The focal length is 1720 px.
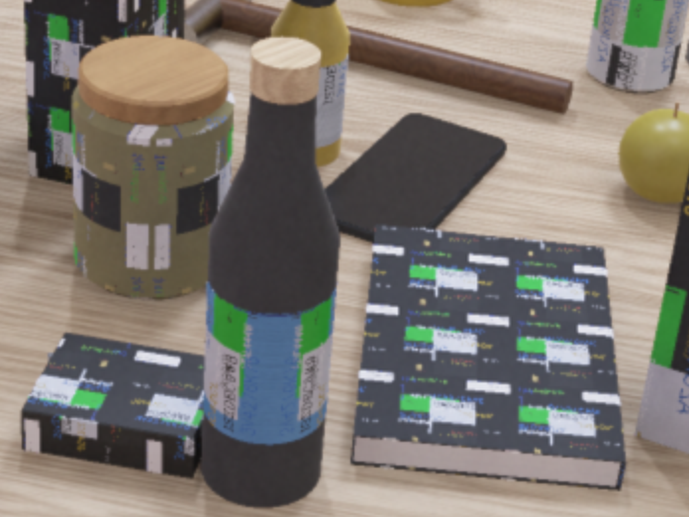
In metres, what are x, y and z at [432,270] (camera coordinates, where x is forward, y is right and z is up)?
(0.993, 0.051, -0.007)

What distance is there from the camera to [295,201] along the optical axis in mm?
760

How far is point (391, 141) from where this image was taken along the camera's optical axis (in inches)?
44.87

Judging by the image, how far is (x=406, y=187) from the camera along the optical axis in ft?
3.58

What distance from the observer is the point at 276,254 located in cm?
76.4

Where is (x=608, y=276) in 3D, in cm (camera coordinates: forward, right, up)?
(103.7, 16.0, -1.1)

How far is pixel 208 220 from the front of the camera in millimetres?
964

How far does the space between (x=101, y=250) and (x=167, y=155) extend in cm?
7.6

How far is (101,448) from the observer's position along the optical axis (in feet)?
2.80

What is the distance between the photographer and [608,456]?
0.86 m

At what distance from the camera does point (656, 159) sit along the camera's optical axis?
1.08 meters
